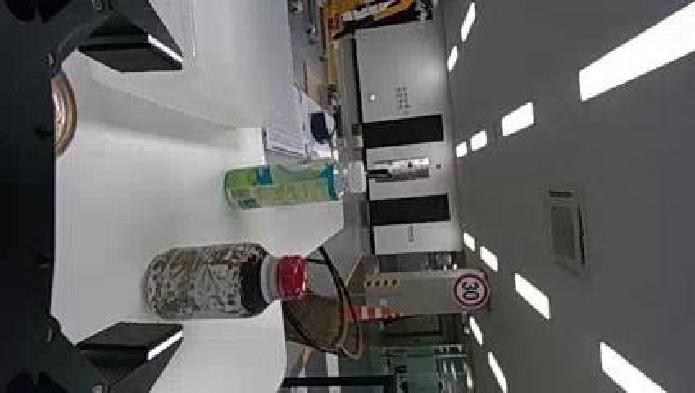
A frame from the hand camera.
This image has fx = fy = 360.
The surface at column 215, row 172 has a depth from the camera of 0.442 meters.
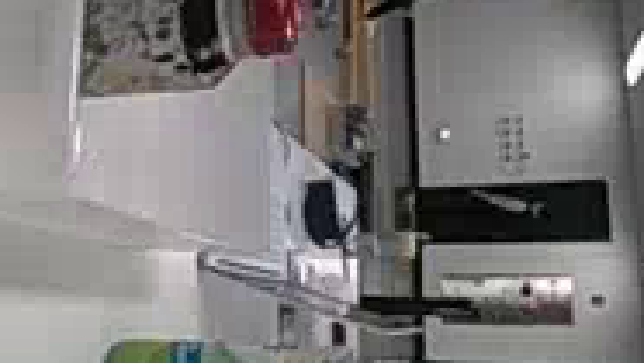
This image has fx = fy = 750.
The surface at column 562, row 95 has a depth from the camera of 8.713 meters.
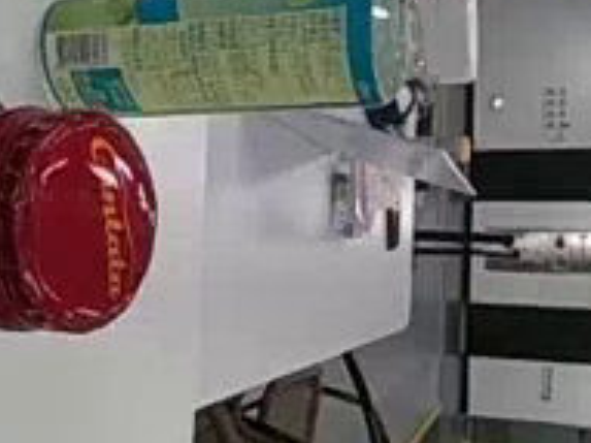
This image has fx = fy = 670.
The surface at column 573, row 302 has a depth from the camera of 7.940 meters.
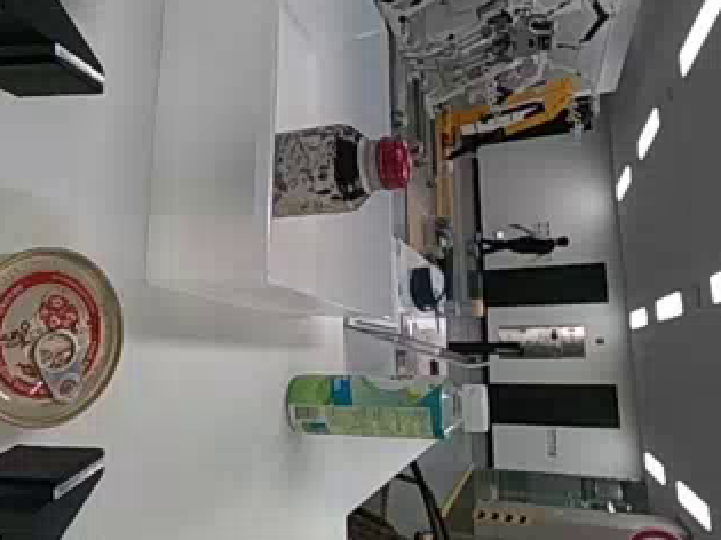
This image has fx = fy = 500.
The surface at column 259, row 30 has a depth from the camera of 0.289 meters.
